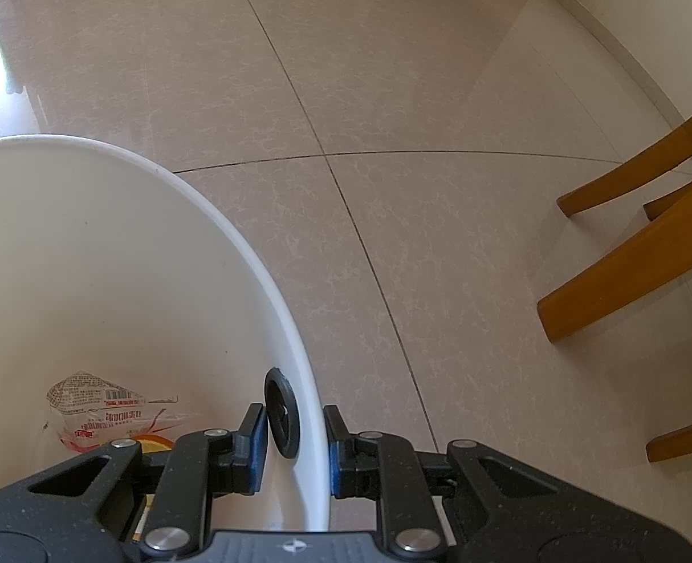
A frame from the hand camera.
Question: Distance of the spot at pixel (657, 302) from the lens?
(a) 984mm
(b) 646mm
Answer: b

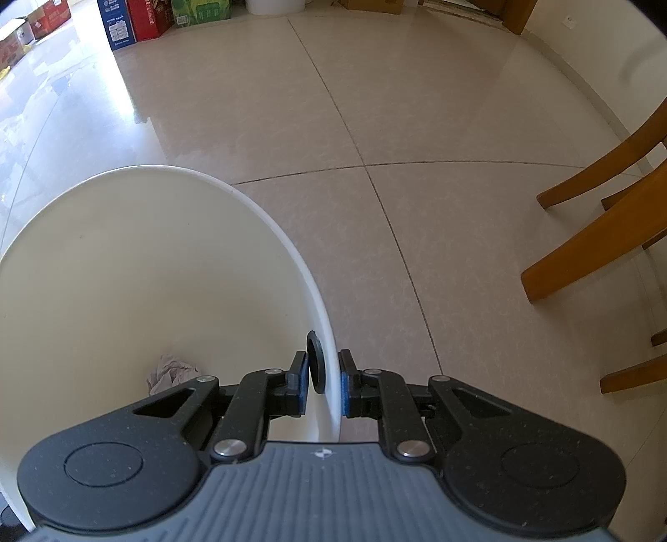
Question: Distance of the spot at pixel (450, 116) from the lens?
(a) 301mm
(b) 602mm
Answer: b

